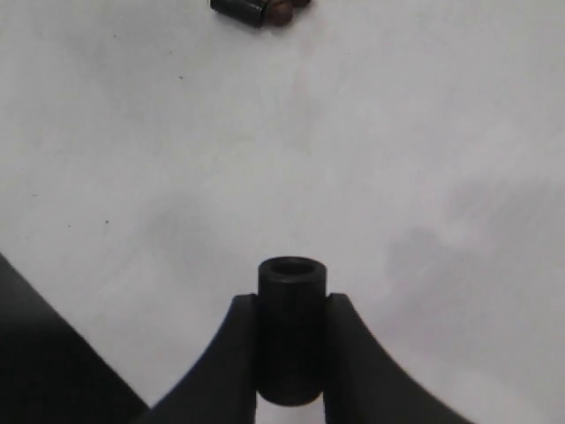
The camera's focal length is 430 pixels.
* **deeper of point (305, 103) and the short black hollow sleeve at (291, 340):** point (305, 103)
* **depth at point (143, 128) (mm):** 284
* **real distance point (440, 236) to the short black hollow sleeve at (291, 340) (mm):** 206
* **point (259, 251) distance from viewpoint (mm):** 281
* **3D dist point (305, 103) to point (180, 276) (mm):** 138
